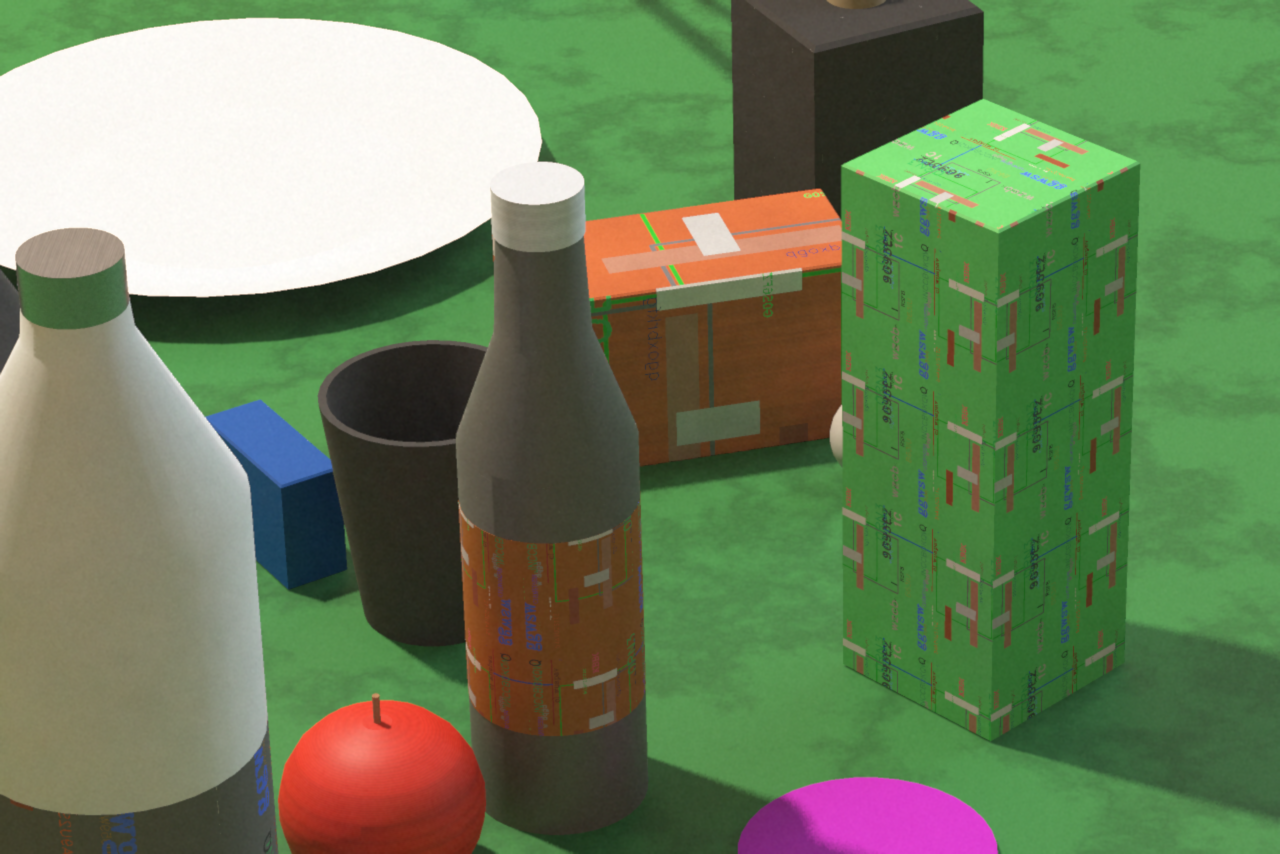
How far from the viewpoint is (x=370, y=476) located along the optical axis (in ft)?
5.344

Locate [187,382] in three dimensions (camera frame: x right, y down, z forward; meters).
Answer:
(-0.180, -0.018, 1.843)

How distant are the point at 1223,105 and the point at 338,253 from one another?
1.329ft

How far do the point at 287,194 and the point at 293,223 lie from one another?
2.8 cm

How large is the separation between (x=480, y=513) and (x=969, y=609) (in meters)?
0.185

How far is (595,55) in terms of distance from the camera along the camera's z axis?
209.8 centimetres

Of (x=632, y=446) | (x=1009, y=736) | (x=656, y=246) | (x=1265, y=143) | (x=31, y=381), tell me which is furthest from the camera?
(x=1265, y=143)

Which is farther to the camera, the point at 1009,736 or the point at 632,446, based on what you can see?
the point at 1009,736

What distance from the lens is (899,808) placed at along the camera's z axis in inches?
61.64

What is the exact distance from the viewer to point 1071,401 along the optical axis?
5.146 ft

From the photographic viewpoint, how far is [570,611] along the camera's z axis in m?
1.521

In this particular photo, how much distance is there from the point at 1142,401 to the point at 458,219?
0.304 metres

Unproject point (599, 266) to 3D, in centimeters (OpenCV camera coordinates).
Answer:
(-1.5, -6.1, 175.7)

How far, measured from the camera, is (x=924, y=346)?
1.555 m

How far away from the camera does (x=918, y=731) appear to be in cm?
161.3

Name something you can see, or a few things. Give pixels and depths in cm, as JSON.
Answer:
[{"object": "box", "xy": [286, 495], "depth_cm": 168.5}]

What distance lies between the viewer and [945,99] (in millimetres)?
1877

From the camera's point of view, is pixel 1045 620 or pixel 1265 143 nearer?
pixel 1045 620
